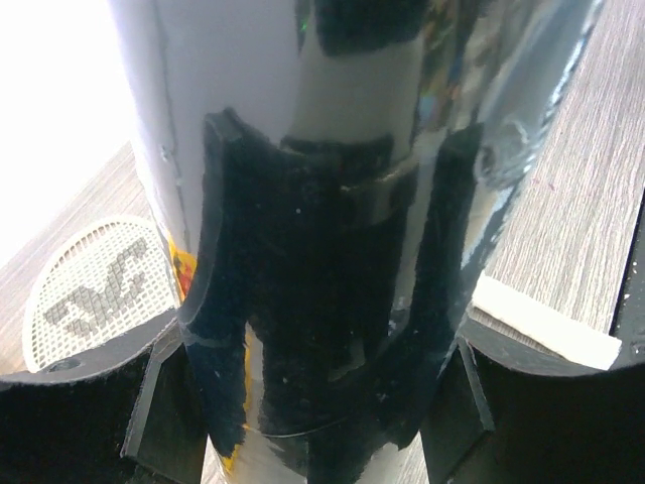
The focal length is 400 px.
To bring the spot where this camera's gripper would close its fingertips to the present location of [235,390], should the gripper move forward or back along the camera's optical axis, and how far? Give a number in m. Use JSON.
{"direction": "back", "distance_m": 0.070}

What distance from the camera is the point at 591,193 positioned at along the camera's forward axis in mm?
358

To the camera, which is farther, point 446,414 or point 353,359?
point 446,414

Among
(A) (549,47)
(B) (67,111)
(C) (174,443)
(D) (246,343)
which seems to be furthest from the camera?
(B) (67,111)

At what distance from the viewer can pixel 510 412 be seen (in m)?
0.070

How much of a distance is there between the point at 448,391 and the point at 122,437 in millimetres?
76

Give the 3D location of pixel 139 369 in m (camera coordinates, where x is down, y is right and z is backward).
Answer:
(0.026, -0.039, -0.083)

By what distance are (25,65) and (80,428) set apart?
0.676 meters

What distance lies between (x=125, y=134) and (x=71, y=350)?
40.7 cm

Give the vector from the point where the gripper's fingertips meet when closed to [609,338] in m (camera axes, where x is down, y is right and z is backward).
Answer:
(0.046, 0.197, -0.116)

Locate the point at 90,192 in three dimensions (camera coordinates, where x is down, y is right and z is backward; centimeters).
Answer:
(-8.0, -35.9, -60.4)

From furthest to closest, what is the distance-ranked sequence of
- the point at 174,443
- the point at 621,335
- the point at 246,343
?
the point at 621,335 → the point at 174,443 → the point at 246,343

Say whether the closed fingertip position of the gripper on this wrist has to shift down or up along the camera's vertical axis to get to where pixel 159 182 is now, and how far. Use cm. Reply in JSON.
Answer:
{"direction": "up", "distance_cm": 2.7}

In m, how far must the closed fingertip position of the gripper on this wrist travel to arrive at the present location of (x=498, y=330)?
0.219

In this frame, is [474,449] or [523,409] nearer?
[523,409]

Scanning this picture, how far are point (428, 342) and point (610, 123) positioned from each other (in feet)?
1.447

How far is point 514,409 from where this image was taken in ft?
0.225

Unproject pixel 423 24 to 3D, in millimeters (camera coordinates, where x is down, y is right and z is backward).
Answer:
(-24, 11, -43)

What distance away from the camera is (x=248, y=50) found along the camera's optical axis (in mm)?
44

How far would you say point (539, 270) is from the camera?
330 millimetres

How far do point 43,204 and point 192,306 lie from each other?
2.230ft

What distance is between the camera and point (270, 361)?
2.79 inches

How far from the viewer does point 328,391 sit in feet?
0.244

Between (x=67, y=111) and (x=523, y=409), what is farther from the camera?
(x=67, y=111)

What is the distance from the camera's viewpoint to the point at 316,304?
62 mm

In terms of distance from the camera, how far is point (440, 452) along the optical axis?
10.8 centimetres

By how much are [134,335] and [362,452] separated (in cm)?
6.0
